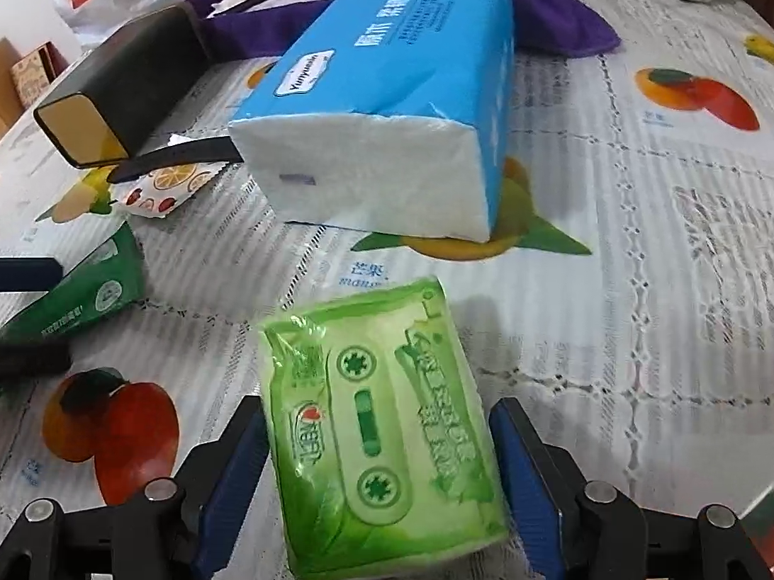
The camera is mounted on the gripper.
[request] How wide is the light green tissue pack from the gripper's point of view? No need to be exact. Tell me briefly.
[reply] Approximately 2 inches.
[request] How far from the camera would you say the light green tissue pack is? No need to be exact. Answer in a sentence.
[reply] It's 4 inches away.
